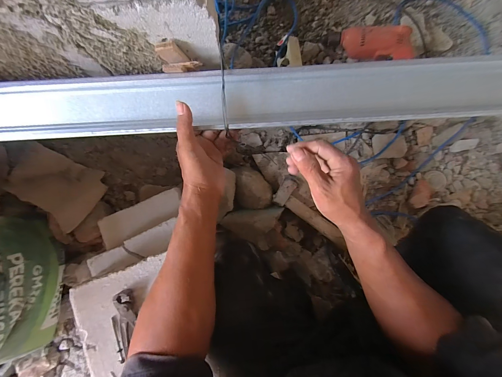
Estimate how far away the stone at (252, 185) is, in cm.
65.9
